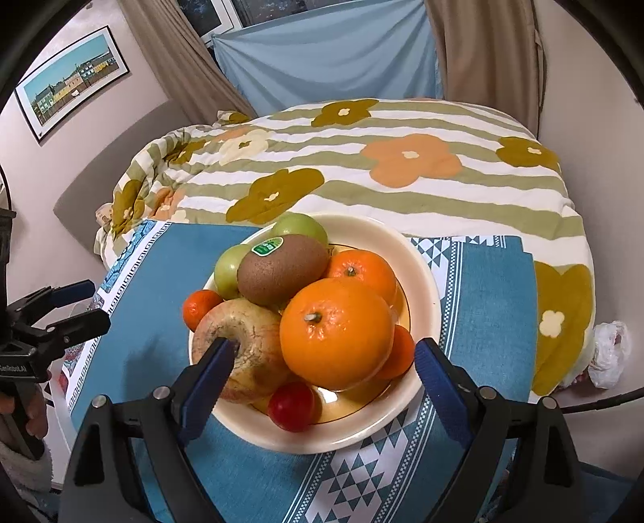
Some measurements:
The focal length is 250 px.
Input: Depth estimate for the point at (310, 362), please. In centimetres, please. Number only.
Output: 11.1
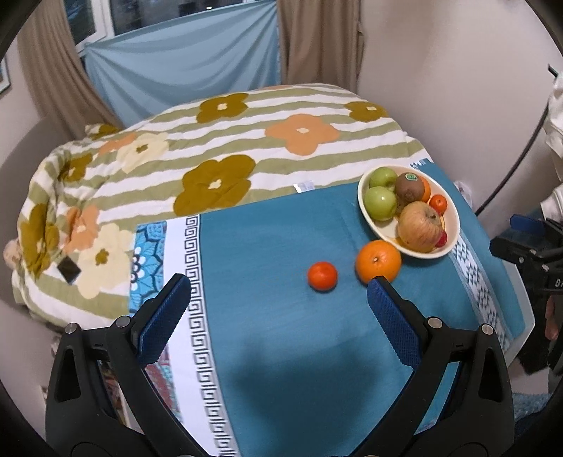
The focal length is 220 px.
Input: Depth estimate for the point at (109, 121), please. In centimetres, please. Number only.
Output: 105.2
